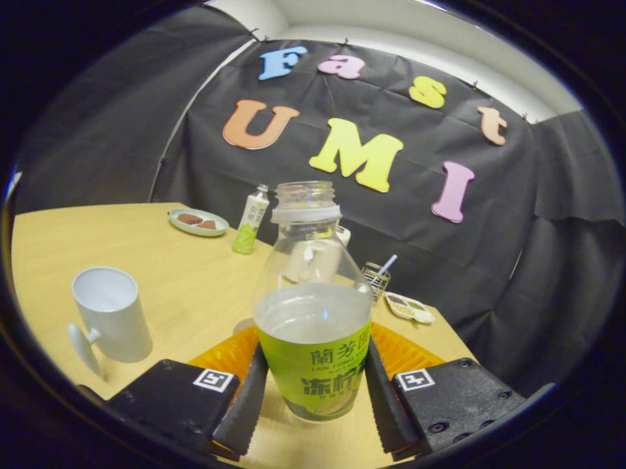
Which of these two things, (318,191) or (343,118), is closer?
(318,191)

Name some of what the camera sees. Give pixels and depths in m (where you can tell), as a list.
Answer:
- slim white-and-green bottle [250,228]: 0.537 m
- small shallow dish [410,307]: 0.530 m
- orange ribbed round coaster [234,352]: 0.091 m
- handle [84,349]
- straw-like stick [390,262]: 0.552 m
- green label [314,369]: 0.082 m

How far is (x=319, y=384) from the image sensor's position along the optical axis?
0.277ft

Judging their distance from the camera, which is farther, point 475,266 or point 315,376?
point 475,266

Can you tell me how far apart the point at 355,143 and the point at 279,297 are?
2.575 feet

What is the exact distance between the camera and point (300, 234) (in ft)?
0.314

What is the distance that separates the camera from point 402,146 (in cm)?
69.6

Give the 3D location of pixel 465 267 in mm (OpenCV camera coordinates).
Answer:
(597, 145, 657)

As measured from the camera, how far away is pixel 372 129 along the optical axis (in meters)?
0.707

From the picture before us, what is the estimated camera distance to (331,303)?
3.42 inches

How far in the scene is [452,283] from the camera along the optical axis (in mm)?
672

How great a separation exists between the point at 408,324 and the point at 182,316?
0.494 metres

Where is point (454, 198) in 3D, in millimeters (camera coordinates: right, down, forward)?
(547, -165, 668)

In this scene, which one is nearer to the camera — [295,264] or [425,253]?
[295,264]

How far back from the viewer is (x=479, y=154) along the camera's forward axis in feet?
2.031

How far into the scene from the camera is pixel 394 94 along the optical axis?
66.8 cm

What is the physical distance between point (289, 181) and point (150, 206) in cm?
60.3

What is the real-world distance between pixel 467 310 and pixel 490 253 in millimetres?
291
